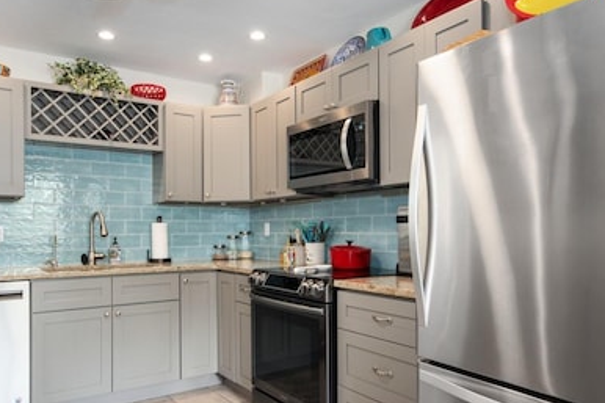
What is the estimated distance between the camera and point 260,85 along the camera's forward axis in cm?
415

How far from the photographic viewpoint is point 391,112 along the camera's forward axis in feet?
8.71

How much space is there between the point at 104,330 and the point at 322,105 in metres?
2.08

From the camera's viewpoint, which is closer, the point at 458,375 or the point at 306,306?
the point at 458,375

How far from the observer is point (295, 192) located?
332 cm

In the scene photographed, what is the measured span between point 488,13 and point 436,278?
1328 mm

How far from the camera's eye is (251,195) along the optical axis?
3919mm

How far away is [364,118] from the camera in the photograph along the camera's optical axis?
272 centimetres

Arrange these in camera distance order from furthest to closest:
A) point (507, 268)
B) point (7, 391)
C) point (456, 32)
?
point (7, 391), point (456, 32), point (507, 268)

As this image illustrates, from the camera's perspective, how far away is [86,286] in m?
3.05

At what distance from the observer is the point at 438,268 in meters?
1.62

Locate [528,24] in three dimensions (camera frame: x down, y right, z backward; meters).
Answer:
(-0.50, 0.64, -1.43)

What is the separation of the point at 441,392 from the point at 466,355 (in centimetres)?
20

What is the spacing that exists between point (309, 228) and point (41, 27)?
2198 mm

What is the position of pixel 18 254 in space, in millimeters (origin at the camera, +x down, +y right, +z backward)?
(389, -2065, -3357)

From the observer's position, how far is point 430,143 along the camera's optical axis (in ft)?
5.52

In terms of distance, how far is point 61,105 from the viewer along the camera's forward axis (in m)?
3.41

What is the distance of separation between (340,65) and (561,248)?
2.01 meters

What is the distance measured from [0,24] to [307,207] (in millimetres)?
2376

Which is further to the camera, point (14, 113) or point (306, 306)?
point (14, 113)

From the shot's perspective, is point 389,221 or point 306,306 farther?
point 389,221

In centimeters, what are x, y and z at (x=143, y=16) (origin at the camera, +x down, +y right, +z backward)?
(-113, -98, -299)

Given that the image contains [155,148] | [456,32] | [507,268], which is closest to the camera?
[507,268]
